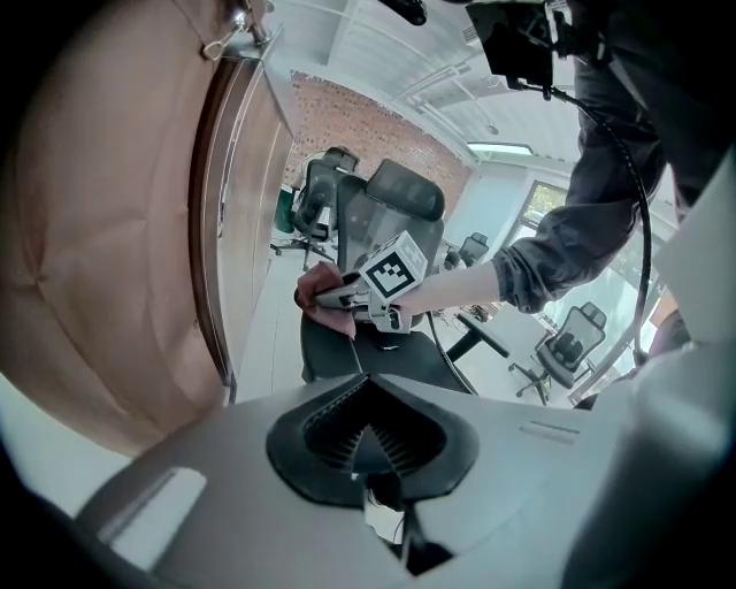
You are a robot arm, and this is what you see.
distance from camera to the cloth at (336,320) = 32 cm.
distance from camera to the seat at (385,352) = 57 cm.
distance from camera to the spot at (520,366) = 143 cm.
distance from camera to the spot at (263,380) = 66 cm.
